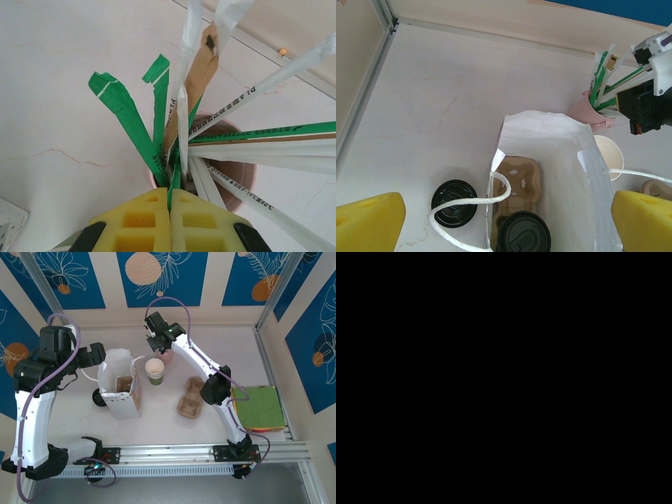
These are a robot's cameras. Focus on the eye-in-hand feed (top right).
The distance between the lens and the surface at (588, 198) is 27.8 cm.
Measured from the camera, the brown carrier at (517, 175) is 48.5 cm away.
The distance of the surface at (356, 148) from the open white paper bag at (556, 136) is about 43.8 cm.
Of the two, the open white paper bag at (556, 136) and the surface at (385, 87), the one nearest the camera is the open white paper bag at (556, 136).
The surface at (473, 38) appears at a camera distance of 62.6 cm.
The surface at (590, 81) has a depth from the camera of 63.4 cm.
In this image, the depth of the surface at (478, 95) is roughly 55.5 cm.
